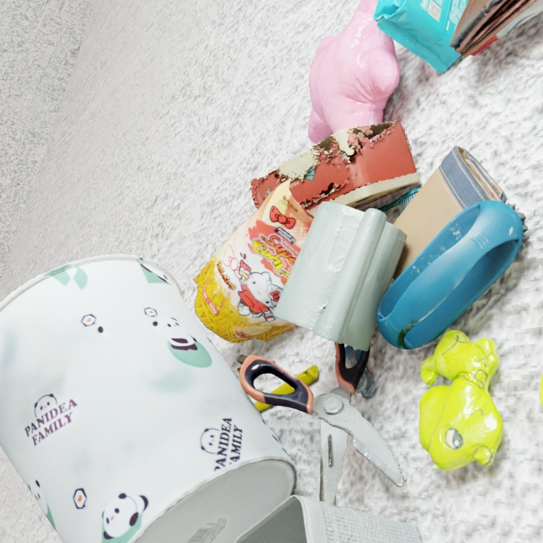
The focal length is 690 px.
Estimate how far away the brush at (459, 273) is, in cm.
51.5
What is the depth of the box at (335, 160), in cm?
67.3
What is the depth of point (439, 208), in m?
0.566
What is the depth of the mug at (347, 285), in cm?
55.4
